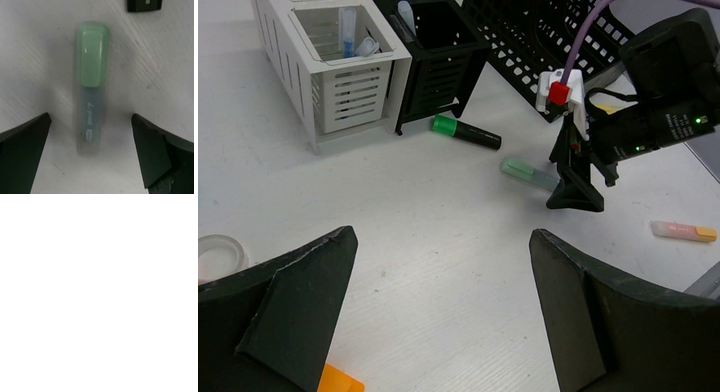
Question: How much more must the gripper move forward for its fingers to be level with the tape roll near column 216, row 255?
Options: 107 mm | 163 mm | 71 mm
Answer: 71 mm

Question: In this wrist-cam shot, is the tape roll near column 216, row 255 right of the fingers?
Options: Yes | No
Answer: No

